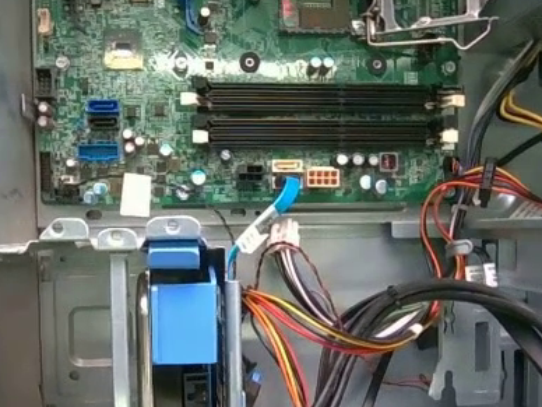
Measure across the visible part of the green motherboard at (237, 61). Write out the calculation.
True size ≈ 25.0 cm
Opposite edges: (35, 61), (457, 61)
Apparent size = 457 - 35 = 422 px
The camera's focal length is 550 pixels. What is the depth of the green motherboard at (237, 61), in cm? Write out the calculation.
Depth = focal length * true size / apparent size = 550 * 25.0 / 422 = 32.6 cm
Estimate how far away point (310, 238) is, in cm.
34.4
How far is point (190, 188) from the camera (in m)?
0.322
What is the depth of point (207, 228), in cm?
33.1
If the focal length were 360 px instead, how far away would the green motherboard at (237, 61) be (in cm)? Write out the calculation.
Depth = focal length * true size / apparent size = 360 * 25.0 / 422 = 21.3 cm
